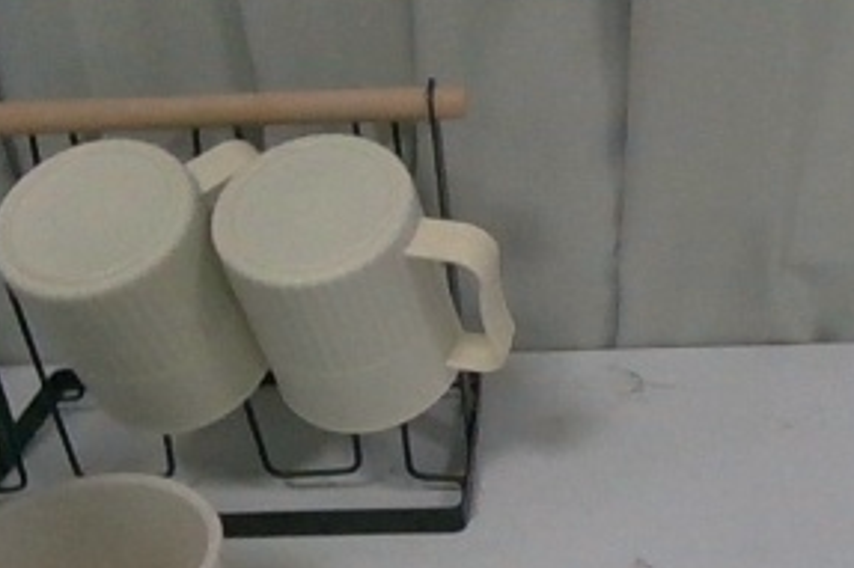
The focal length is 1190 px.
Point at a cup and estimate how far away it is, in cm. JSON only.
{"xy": [331, 254], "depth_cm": 41.9}
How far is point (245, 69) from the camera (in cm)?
53.8
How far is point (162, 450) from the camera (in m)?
0.56
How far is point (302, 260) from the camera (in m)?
0.42
